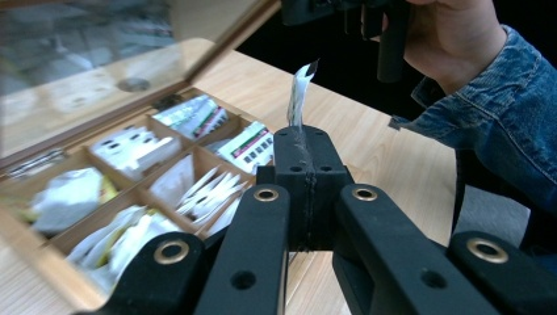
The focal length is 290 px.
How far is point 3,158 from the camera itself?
215 millimetres

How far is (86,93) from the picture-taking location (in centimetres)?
24.3

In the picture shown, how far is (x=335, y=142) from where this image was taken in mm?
444

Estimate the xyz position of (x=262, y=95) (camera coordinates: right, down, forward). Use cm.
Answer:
(-3.0, -11.3, 51.5)

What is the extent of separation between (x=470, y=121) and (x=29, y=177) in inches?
15.71

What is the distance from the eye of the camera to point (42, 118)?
0.222 metres

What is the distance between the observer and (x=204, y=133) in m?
0.300

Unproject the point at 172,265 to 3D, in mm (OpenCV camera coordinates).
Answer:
(-20, 20, 53)

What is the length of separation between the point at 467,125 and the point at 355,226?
11.36 inches

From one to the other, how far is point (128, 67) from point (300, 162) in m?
0.245

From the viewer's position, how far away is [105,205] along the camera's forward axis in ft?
0.697

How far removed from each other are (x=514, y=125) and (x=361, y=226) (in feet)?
0.991

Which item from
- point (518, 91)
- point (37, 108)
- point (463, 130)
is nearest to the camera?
point (37, 108)

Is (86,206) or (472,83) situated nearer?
(86,206)

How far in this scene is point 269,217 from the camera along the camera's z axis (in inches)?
2.66

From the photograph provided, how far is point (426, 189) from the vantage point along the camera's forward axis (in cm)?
39.6

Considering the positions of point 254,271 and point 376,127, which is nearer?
point 254,271
